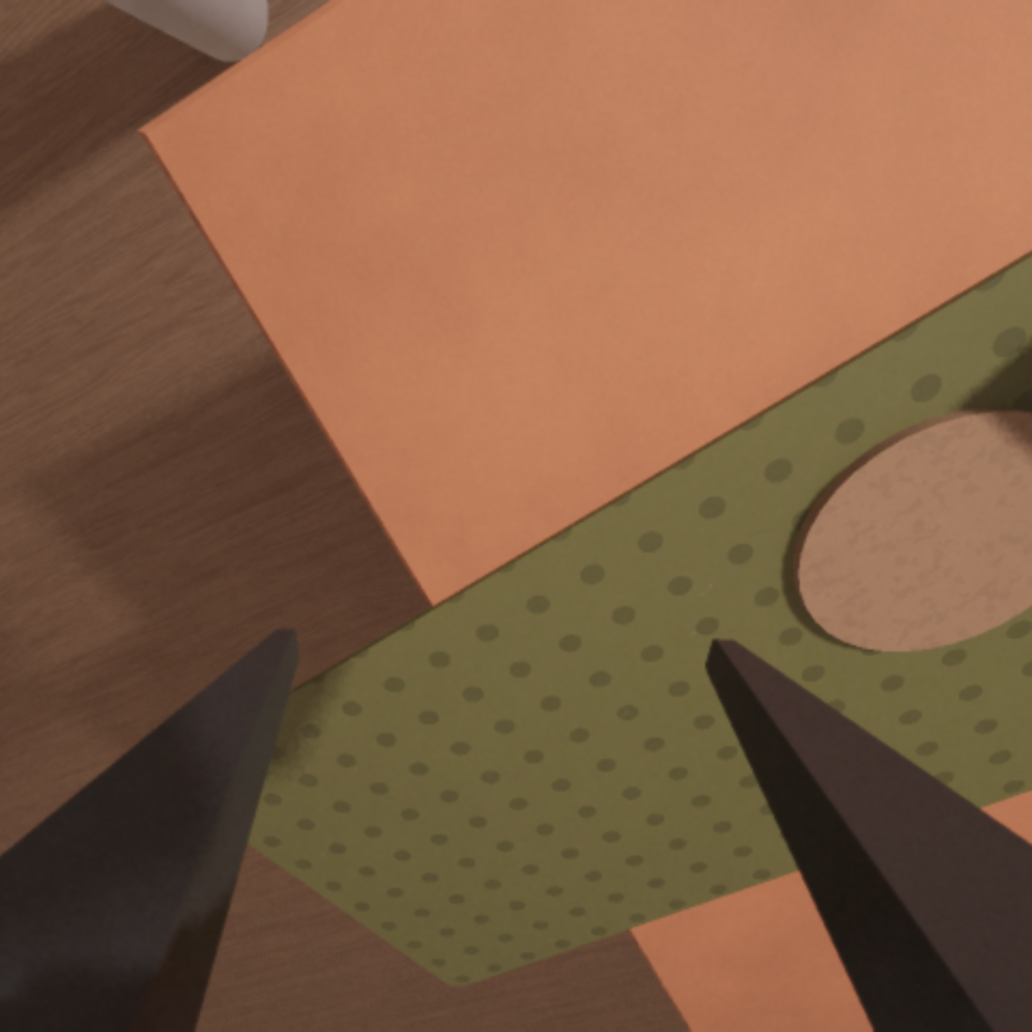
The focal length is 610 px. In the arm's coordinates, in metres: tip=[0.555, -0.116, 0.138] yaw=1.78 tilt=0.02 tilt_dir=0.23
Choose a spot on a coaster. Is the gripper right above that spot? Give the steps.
Coaster: at (949, 529)
Where the gripper would land: (477, 432)
Offset right in the picture ~ 0.144 m
Offset up in the picture ~ -0.025 m
Picture right, in the arm's axes = (cos(yaw), sin(yaw)) = (cos(1.78), sin(1.78)) = (-0.208, 0.978)
Picture up, in the arm's axes = (-sin(yaw), cos(yaw)) = (-0.978, -0.208)
Move = offset right * picture right + offset up * picture up = 0.144 * (-0.208, 0.978) + (-0.025) * (-0.978, -0.208) = (-0.006, 0.146) m
Goal = tip + move = (0.555, -0.116) + (-0.006, 0.146) = (0.549, 0.030) m
Length of the move = sqrt((-0.006)**2 + 0.146**2) = 0.146 m
Lined up (within 0.02 m)? 0.146 >= 0.02, so no
